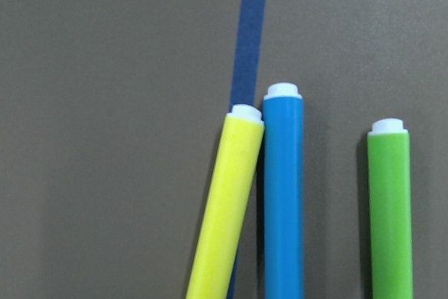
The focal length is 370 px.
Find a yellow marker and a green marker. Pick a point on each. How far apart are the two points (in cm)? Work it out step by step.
Yellow marker: pixel (242, 130), depth ≈ 13.6 cm
Green marker: pixel (389, 139), depth ≈ 13.5 cm
Offset across the image ≈ 5.4 cm
Depth offset = 13.6 − 13.5 = 0.1 cm
Distance = √(offset across the image² + depth offset²) = √(5.4² + 0.1²) = 5.4 cm
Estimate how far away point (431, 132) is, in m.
0.149
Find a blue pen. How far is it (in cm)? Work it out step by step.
Location: (281, 101)
Edges: (265, 224), (301, 224)
Span in the image = 301 − 265 = 36 px
True span ≈ 1.3 cm
Depth = focal length × true span ÷ span in the image = 370 × 1.3 ÷ 36 = 13.4 cm
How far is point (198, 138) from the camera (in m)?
0.150
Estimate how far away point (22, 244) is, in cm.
15.0
